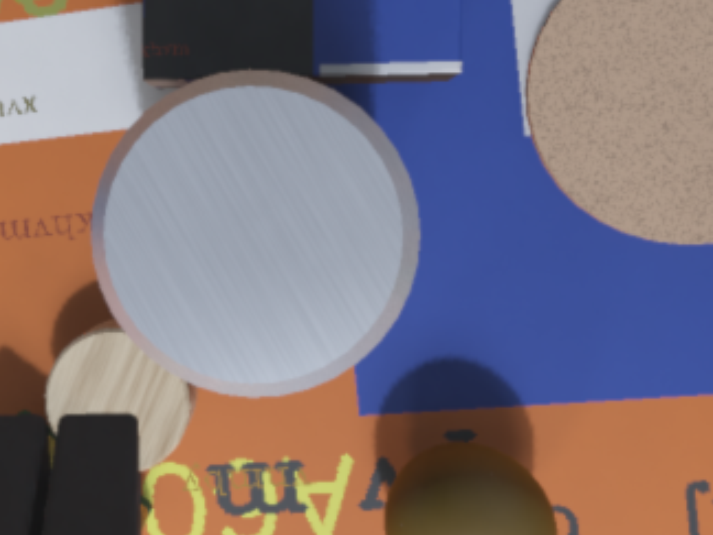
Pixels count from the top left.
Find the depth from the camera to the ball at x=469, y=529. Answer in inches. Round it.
11 in.
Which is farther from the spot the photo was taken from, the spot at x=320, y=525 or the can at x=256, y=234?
The spot at x=320, y=525.
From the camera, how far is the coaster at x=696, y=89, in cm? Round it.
31 cm.
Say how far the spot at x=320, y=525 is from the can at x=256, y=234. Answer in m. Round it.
0.15 m.
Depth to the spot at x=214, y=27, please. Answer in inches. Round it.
11 in.
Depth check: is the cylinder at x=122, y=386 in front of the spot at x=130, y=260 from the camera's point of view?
Nope.
